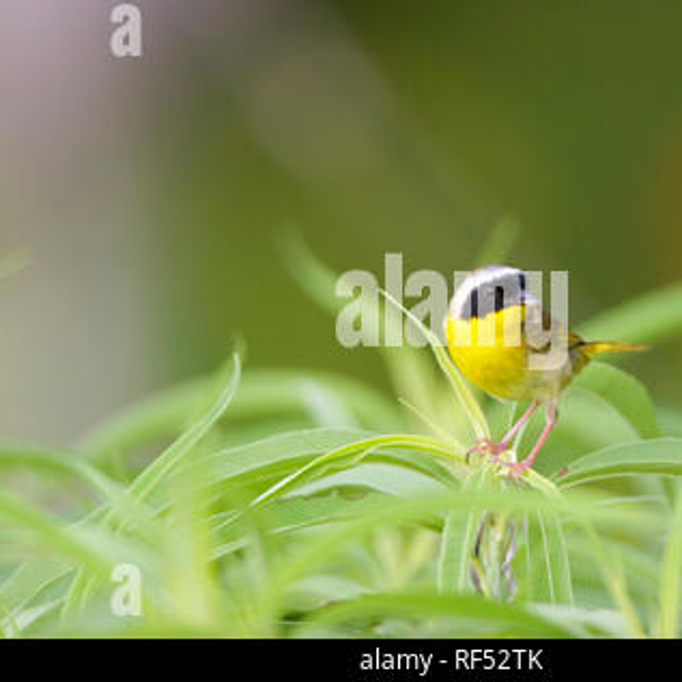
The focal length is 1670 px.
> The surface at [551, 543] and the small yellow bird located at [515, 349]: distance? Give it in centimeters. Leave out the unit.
14.9
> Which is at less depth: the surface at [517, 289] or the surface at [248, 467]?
surface at [248, 467]
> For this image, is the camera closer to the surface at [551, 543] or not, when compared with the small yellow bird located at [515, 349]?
Yes
